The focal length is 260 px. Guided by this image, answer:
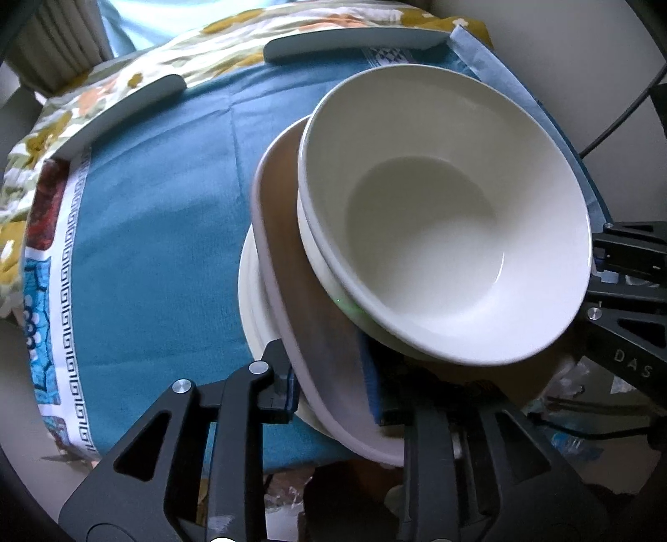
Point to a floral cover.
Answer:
(54,138)

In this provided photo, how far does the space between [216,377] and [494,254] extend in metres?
0.18

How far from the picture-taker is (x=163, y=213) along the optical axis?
0.627 ft

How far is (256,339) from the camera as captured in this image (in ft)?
0.39

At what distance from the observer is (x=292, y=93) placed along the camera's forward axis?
0.24 meters

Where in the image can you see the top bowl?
(442, 217)

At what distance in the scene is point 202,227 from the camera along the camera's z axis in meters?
0.19

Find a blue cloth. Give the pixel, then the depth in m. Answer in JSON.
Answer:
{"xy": [167, 234], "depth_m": 0.185}

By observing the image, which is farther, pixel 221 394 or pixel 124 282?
pixel 124 282

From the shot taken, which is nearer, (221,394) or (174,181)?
(221,394)

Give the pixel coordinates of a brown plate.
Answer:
(300, 292)

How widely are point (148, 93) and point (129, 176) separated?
0.411 ft

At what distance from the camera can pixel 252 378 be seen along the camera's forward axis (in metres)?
0.07

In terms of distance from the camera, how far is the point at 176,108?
0.777 ft

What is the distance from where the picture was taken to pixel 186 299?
16.8 cm

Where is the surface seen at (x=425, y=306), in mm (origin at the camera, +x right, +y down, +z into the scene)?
(36, 20, 96)

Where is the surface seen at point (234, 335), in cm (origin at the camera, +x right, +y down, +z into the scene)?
(-6.9, 5.5, 16.1)

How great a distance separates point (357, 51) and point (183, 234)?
0.31 m

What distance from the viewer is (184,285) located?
17.1 cm

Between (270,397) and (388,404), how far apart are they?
37mm

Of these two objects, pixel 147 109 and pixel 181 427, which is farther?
pixel 147 109
